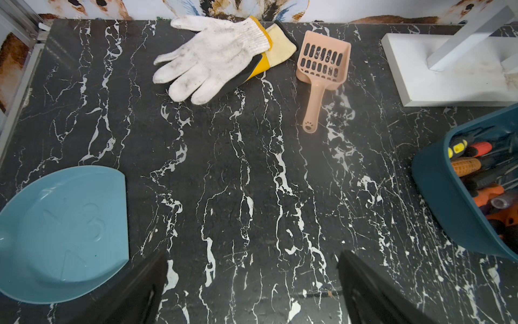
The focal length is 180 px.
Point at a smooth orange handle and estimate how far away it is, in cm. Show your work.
Position in the image: (310, 123)
Opposite edges: (308, 132), (318, 84)
Size in pixels = √((318 - 308)² + (132 - 84)²) = 49 px
Physical size ≈ 7.9 cm
Distance = focal length × physical size / size in pixels = 180 × 7.9 / 49 = 29.0 cm
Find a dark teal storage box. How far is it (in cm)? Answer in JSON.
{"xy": [464, 224], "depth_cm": 22.6}
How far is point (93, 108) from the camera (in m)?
0.291
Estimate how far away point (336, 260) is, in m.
0.241
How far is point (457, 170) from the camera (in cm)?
24.4
